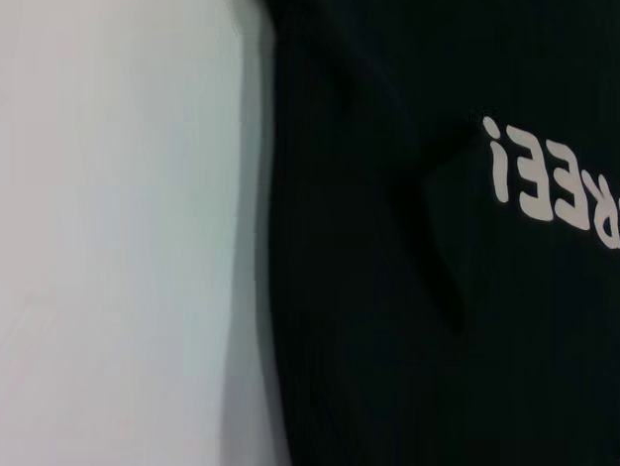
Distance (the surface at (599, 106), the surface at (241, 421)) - 359mm.
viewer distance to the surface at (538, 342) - 290mm.
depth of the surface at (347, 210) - 222mm.
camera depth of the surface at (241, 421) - 180mm.
